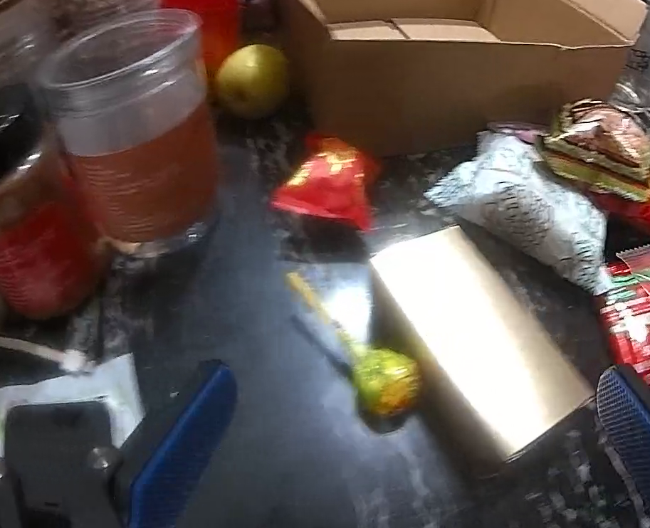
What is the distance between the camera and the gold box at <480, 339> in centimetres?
15.7 centimetres.

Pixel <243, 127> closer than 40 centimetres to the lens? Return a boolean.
True

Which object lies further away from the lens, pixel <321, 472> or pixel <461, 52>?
Pixel <461, 52>.

